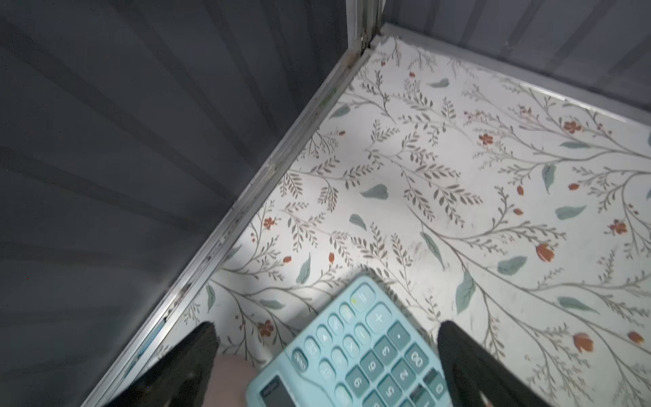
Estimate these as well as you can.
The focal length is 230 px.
### Which way is the calculator near column 360, row 359 from the gripper, left or right?
right

### Distance from the jaw tips to the calculator near column 360, row 359 along the approach axis?
0.060 metres

### In the camera on the hand, the calculator near column 360, row 359 is how much up or down from the gripper center line?
0.119 metres down

